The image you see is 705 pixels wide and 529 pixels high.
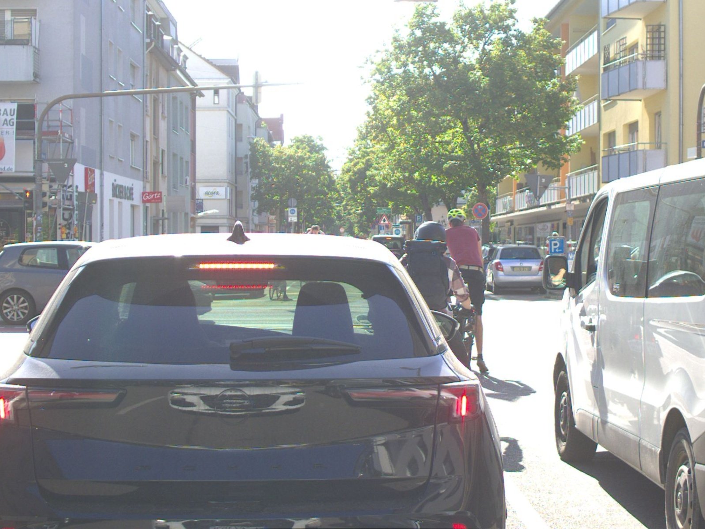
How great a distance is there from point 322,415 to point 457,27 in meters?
52.8

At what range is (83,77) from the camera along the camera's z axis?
4683cm

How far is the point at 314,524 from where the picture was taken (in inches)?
178

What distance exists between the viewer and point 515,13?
2214 inches

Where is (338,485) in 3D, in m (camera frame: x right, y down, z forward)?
(-0.04, 0.66, 4.52)

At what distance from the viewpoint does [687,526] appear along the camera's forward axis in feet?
23.7

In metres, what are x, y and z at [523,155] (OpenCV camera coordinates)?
(6.48, -4.12, 57.32)

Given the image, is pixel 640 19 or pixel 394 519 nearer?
pixel 394 519

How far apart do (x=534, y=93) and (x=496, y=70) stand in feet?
11.8

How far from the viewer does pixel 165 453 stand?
4559 mm

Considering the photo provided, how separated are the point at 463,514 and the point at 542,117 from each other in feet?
172

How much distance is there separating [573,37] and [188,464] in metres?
68.0

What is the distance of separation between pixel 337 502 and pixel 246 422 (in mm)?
361

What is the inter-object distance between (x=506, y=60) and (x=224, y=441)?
164 feet

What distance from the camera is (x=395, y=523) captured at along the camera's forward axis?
447 cm

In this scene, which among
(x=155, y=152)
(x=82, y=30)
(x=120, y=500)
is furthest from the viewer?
(x=155, y=152)

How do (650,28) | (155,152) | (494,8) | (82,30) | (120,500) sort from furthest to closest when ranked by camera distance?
1. (155,152)
2. (494,8)
3. (650,28)
4. (82,30)
5. (120,500)

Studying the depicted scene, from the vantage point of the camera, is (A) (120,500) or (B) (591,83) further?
(B) (591,83)

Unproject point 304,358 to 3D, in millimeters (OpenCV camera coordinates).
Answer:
(-147, 284, 4620)

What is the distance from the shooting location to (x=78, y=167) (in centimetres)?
3987

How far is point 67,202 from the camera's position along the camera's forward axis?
44514 mm

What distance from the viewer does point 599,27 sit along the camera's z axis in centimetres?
6813

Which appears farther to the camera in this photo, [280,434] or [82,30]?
[82,30]
